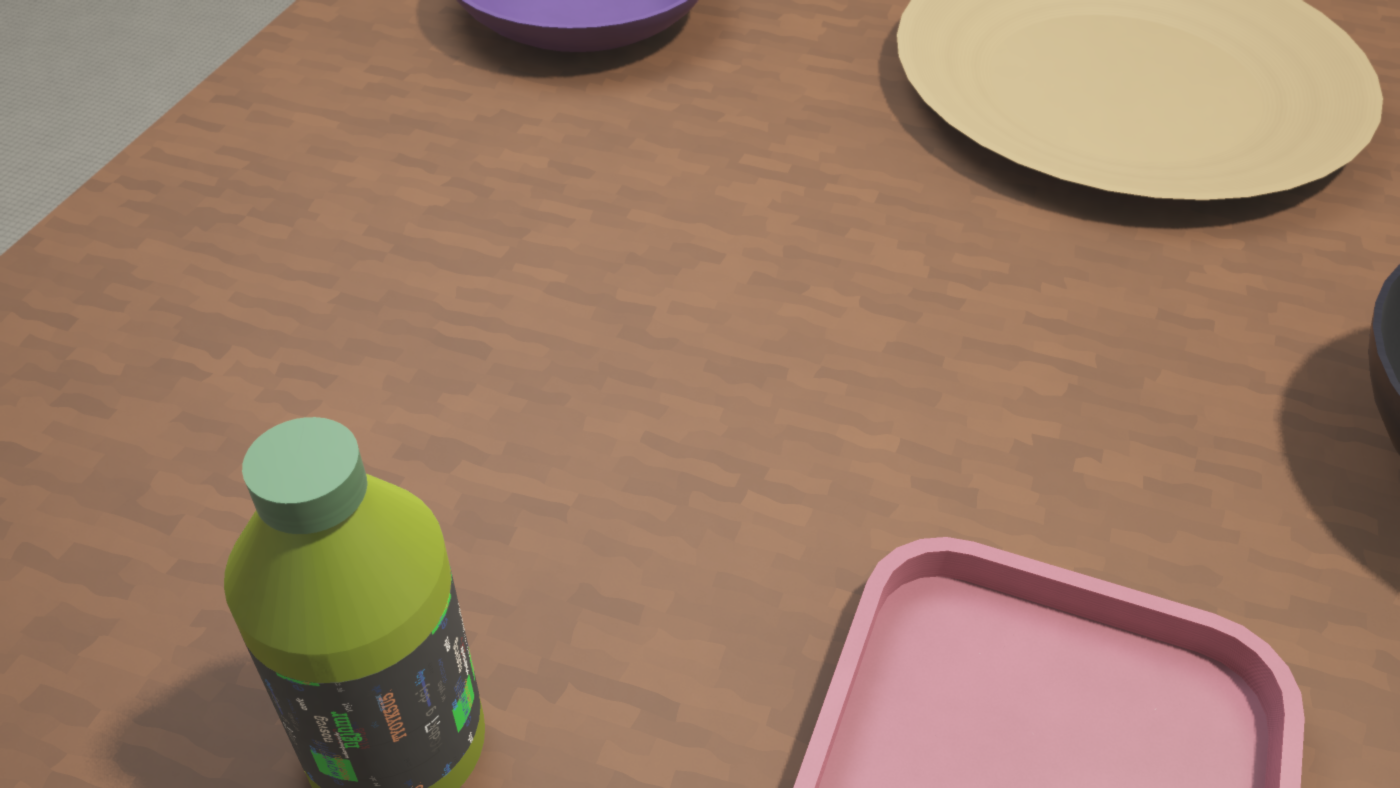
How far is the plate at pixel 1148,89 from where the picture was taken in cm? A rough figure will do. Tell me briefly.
The plate at pixel 1148,89 sits 72 cm from the camera.
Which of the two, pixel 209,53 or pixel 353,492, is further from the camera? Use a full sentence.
Between pixel 353,492 and pixel 209,53, the one that lies farther from the camera is pixel 209,53.
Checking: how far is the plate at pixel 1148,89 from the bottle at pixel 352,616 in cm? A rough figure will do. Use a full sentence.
The distance of the plate at pixel 1148,89 from the bottle at pixel 352,616 is about 57 cm.
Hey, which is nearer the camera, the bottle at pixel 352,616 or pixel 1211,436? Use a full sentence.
In this photo, of the bottle at pixel 352,616 and pixel 1211,436, the one closer to the camera is the bottle at pixel 352,616.
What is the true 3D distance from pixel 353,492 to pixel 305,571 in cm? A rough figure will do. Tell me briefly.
The distance separating pixel 353,492 and pixel 305,571 is roughly 3 cm.
